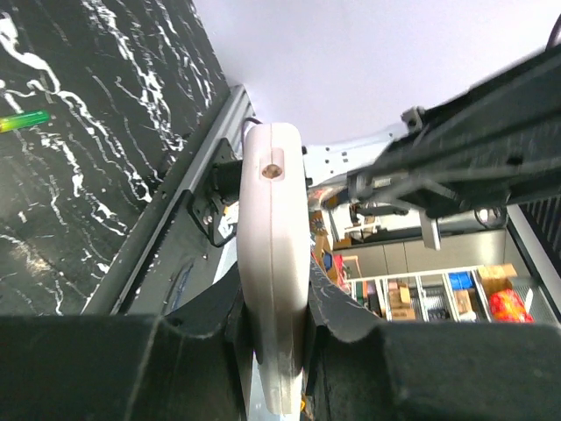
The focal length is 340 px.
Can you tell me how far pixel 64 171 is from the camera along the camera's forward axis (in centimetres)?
30.1

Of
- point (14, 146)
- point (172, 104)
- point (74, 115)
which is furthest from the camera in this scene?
point (172, 104)

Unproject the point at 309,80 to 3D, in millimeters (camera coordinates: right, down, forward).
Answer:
(61, -290, 741)

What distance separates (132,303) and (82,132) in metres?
0.18

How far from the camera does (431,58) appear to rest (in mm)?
683

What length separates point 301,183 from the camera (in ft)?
0.28

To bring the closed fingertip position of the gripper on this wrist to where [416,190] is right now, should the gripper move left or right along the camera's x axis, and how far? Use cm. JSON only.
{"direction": "right", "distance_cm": 8.7}

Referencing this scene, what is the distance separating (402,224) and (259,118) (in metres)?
4.80

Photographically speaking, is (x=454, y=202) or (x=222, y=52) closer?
(x=454, y=202)

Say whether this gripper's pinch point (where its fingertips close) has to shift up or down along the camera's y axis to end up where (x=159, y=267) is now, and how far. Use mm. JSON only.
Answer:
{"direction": "down", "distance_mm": 44}

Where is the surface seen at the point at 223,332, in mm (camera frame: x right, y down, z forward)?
(-11, 23, 65)

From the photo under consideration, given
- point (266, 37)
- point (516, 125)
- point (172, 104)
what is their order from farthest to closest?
1. point (266, 37)
2. point (172, 104)
3. point (516, 125)

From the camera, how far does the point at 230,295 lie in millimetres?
93

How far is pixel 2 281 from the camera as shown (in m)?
0.24

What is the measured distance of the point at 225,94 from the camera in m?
0.69

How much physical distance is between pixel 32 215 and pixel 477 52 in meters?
0.78

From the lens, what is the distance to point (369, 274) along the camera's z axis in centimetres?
472.7

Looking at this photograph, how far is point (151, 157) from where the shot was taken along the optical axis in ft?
1.38

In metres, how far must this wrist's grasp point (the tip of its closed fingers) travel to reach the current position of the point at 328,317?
0.07

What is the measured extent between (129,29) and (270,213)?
45.2 centimetres

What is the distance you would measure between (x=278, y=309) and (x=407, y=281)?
4.45 metres

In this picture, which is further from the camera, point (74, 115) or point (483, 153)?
point (74, 115)

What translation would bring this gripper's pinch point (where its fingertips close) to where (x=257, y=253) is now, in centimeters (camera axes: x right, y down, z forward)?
(-0.3, -1.1, -7.6)

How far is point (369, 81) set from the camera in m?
0.73

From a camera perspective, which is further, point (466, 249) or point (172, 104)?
point (466, 249)

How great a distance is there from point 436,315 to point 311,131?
3.57 metres

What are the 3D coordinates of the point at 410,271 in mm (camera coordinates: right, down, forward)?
(1682, 754, 4448)
